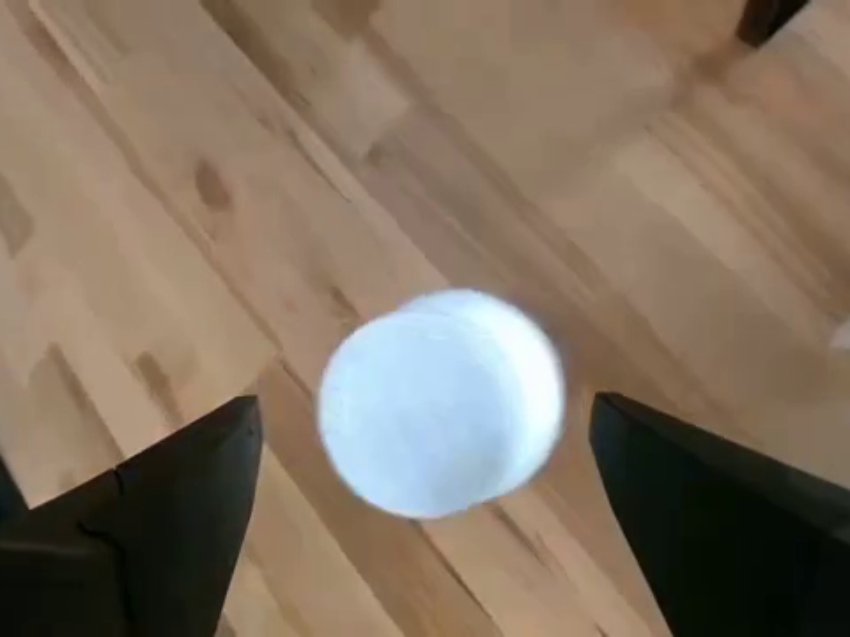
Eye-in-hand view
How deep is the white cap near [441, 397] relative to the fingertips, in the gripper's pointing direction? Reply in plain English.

2.3 centimeters ahead.

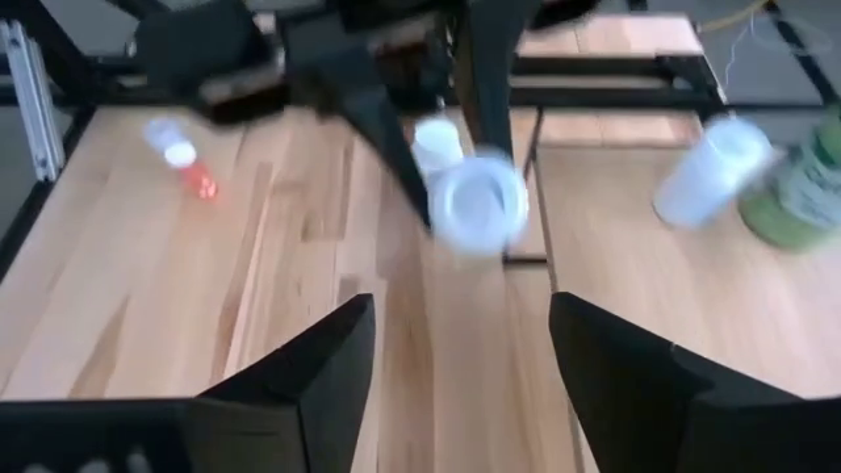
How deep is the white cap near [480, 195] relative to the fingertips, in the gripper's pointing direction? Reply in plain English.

4.5 centimeters ahead.

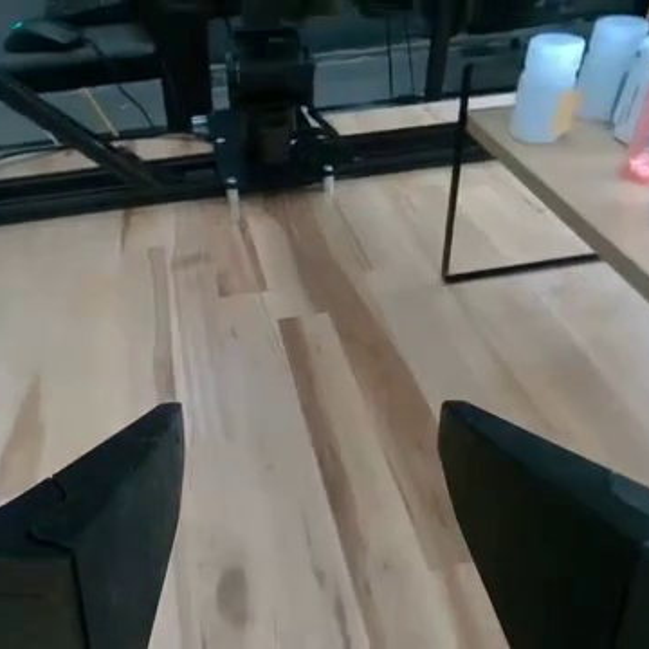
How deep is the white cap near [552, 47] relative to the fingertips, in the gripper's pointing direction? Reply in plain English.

29.0 centimeters ahead.

